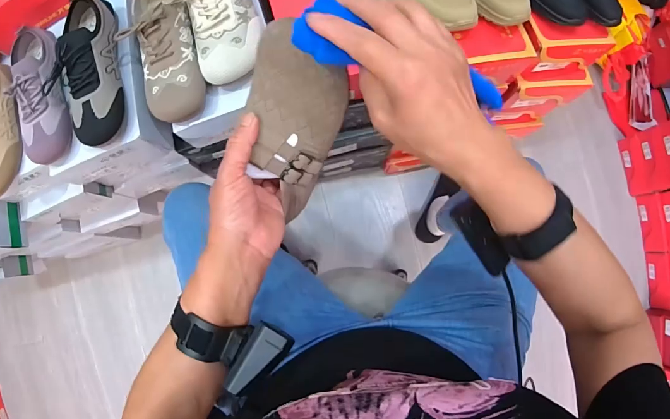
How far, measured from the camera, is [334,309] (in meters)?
0.475

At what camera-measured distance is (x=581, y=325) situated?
0.269 m

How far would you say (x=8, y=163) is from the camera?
1.367 feet

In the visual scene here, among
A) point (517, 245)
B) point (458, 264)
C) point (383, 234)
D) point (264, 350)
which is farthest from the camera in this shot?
point (383, 234)

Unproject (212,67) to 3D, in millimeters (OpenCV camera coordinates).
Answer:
(-149, -181, 447)

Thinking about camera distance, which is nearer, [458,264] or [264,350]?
[264,350]

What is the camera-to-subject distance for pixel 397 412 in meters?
0.235

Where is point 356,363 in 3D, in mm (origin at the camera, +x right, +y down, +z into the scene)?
(32, 212, 508)

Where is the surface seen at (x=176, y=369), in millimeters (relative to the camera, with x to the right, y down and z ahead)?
(-134, 135, 290)

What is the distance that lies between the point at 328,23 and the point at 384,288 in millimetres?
387

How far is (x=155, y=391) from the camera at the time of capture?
27.8 cm

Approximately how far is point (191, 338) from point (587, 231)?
13.01 inches

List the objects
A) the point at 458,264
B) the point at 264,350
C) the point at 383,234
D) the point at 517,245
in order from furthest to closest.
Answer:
the point at 383,234
the point at 458,264
the point at 264,350
the point at 517,245

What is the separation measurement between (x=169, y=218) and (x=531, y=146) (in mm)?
1001

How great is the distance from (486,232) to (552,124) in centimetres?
100.0

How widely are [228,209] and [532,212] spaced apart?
0.761 feet

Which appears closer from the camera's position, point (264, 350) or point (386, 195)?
point (264, 350)

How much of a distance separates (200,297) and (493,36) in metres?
0.525

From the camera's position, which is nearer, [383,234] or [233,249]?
[233,249]

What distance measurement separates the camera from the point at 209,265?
0.302 metres

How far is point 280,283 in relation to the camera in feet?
1.541

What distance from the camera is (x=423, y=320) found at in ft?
1.400

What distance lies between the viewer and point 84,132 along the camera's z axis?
1.325ft
